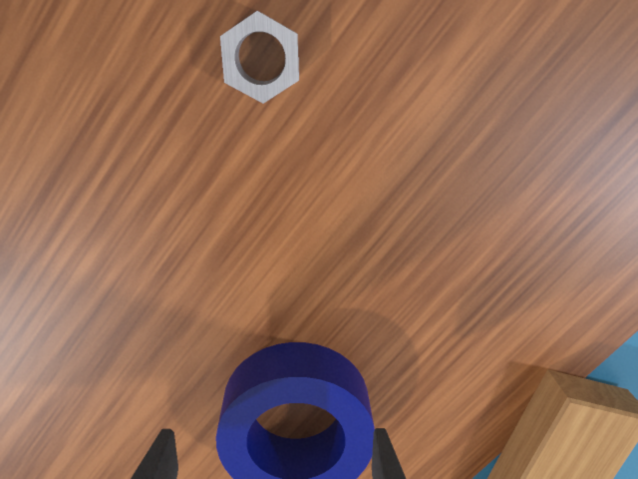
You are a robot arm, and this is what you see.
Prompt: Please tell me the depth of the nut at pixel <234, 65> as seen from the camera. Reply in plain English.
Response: About 13.4cm from the camera.

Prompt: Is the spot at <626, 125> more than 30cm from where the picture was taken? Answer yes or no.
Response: no

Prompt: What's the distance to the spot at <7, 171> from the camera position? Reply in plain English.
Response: Depth: 15.2cm.

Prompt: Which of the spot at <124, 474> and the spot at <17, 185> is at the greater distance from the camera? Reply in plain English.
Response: I think the spot at <124, 474>.

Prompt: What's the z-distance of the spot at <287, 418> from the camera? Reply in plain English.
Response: Roughly 19.0cm from the viewpoint.

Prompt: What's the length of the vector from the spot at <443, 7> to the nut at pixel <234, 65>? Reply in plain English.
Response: I'd say 5.7cm.

